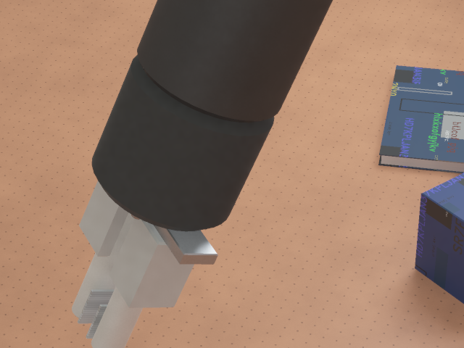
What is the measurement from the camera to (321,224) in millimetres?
1107

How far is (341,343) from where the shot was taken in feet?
3.247

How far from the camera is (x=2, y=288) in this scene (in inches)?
41.11

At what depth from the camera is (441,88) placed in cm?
125.6

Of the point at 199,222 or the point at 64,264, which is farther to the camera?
the point at 64,264

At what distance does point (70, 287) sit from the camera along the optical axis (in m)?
1.045

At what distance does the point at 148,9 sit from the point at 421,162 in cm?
38.4

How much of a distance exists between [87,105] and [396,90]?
0.937 feet

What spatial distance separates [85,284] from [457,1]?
2.839ft

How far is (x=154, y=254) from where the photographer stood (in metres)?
0.590

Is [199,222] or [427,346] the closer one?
[199,222]

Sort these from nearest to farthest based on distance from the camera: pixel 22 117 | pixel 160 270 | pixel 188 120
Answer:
pixel 188 120
pixel 160 270
pixel 22 117

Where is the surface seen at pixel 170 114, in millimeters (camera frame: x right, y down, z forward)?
(-25, -24, 558)

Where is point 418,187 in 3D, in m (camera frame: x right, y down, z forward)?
(0.157, 0.011, 1.148)

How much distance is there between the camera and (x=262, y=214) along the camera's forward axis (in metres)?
1.119

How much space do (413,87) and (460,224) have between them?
0.291 m

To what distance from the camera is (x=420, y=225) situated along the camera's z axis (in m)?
1.033

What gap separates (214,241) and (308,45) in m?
0.544

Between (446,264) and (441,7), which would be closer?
(446,264)

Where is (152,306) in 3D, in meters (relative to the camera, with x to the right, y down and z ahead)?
(-0.036, 0.059, 0.611)

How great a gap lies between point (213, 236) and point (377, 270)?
135 mm

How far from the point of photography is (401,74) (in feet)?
4.192

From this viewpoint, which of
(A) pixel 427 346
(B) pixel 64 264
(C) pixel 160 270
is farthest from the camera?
(B) pixel 64 264
